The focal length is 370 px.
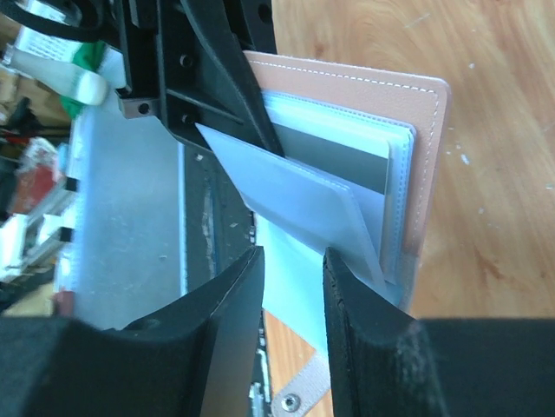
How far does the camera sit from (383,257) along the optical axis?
133 millimetres

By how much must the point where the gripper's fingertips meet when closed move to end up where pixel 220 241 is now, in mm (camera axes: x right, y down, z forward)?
(-67, 18, 270)

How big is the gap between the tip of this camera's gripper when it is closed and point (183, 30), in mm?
115

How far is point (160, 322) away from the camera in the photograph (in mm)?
75

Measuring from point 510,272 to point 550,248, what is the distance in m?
0.025

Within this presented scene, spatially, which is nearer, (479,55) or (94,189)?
(479,55)

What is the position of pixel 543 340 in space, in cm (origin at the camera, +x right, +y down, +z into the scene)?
(2.3, 1.2, 3.1)

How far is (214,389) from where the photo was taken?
2.88 inches

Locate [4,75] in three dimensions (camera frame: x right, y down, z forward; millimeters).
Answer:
(-2450, -1203, 3523)

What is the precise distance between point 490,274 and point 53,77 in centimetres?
83.6

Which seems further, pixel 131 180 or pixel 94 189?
pixel 94 189

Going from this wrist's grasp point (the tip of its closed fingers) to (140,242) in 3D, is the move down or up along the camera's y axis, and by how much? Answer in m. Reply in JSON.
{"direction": "down", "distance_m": 0.031}

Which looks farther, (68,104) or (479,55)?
(68,104)

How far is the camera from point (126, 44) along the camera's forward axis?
0.184 m

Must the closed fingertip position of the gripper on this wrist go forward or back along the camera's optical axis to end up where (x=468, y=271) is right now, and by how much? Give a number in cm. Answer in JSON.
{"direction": "forward", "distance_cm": 8.2}

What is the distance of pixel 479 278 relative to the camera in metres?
0.225

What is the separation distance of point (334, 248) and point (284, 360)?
0.718ft

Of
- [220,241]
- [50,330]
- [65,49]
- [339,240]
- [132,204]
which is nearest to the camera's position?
[50,330]

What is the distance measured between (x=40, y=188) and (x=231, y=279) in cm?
370.8

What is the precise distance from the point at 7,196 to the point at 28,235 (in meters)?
3.271

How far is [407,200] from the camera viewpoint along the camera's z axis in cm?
12.1

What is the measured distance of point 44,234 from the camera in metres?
0.832

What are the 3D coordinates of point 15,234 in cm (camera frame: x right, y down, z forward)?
(-63.0, 6.1, 94.2)

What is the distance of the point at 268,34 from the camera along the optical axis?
17.4cm

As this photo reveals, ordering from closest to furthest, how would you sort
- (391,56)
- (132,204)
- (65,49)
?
1. (391,56)
2. (132,204)
3. (65,49)

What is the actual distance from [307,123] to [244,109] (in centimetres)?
3.3

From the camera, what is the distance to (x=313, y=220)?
0.466ft
